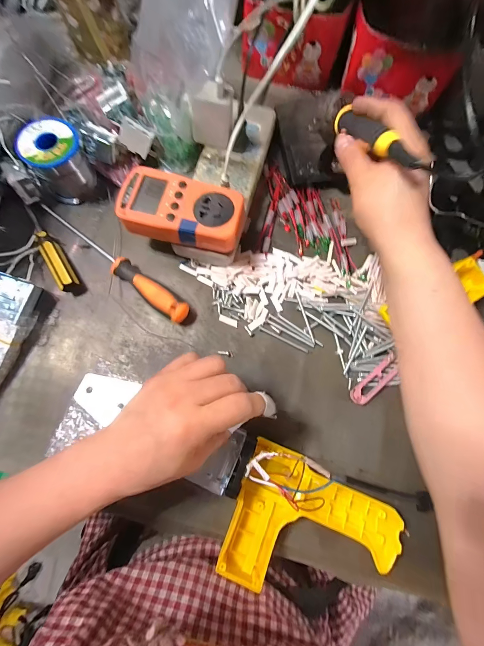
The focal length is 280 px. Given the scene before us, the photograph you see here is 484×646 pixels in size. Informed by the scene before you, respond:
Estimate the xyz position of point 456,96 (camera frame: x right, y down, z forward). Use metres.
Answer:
(0.287, -0.303, 0.378)

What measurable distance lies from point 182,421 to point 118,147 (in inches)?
13.88

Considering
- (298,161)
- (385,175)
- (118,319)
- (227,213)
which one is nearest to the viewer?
(385,175)

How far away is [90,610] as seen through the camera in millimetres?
207

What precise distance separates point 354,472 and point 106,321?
31.8cm

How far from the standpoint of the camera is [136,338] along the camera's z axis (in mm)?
321

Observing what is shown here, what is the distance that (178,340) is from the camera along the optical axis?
32.4 cm

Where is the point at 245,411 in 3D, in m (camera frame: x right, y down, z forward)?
(0.002, 0.060, 0.192)

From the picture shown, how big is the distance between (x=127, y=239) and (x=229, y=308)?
156 mm

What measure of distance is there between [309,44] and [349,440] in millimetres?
496

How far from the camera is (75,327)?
0.322 meters

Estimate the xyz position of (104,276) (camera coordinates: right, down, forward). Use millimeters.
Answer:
(-166, -56, 340)

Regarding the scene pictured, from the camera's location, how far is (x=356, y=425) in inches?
12.10

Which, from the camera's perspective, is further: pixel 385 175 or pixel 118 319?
pixel 118 319

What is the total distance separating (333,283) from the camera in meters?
0.345

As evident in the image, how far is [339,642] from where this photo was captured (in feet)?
1.108

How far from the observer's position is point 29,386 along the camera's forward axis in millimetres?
303

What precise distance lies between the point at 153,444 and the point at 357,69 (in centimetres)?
51.2

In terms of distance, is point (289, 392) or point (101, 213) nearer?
point (289, 392)

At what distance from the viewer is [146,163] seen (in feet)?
1.237

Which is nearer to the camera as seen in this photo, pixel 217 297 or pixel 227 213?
pixel 227 213

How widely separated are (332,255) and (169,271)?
203 mm

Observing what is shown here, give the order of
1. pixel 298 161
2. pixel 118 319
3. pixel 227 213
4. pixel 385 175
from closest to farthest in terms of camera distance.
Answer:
pixel 385 175, pixel 227 213, pixel 118 319, pixel 298 161
